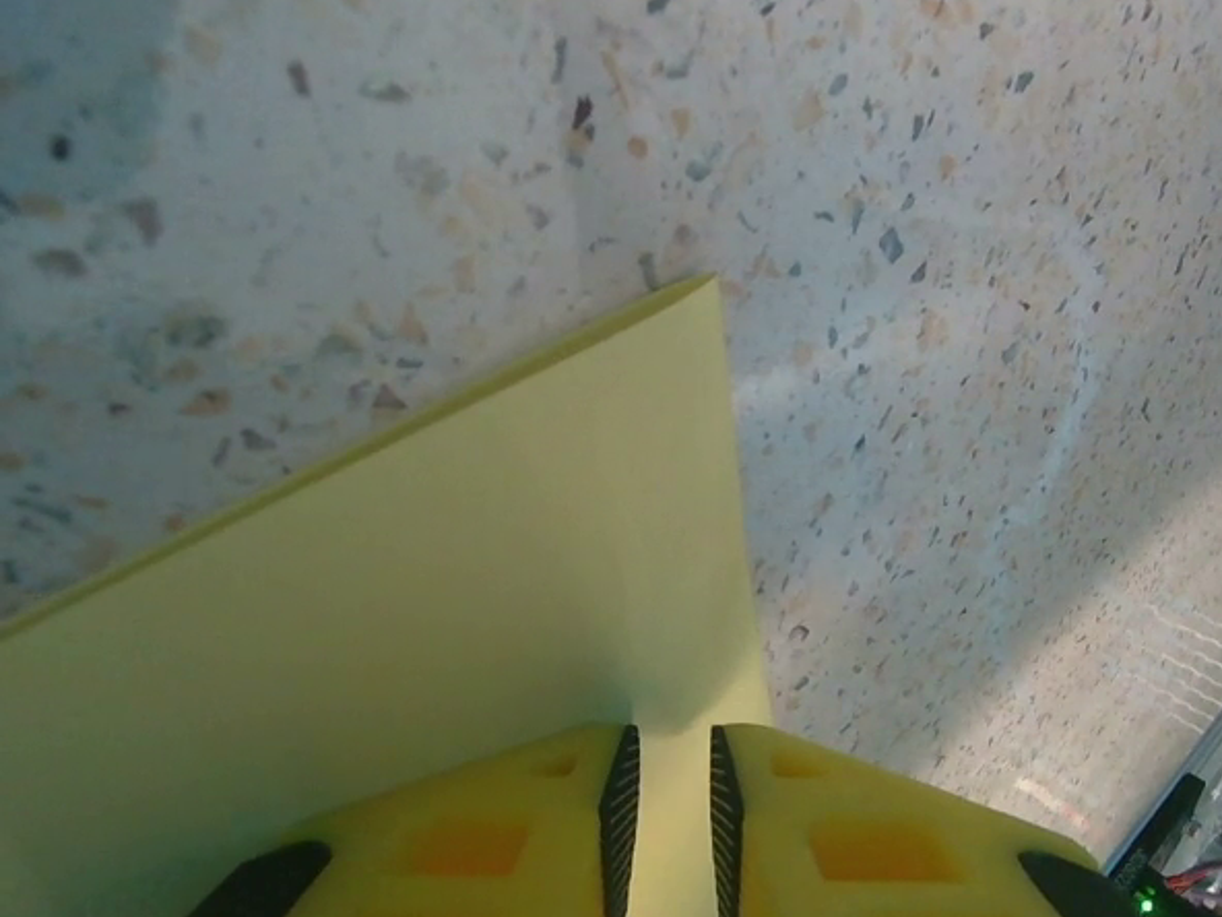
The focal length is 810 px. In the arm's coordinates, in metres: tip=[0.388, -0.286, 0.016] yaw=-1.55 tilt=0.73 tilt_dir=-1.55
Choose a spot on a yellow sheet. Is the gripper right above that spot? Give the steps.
Yellow sheet: at (517, 568)
Spot straight below the gripper: (656, 746)
Gap right in the image ~ -0.016 m
Gap up in the image ~ 0.032 m
Image right, in the arm's axes = (cos(yaw), sin(yaw)) = (cos(-1.55), sin(-1.55)) = (0.021, -1.000)
Image up, in the arm's axes = (-sin(yaw), cos(yaw)) = (1.000, 0.021)
Move = gap right * image right + gap up * image up = -0.016 * (0.021, -1.000) + 0.032 * (1.000, 0.021) = (0.032, 0.017) m
Target = tip + move = (0.388, -0.286) + (0.032, 0.017) = (0.420, -0.269) m
Length of the move = sqrt(0.032**2 + 0.017**2) = 0.036 m
Lined up (within 0.02 m)? 0.036 >= 0.02, so no
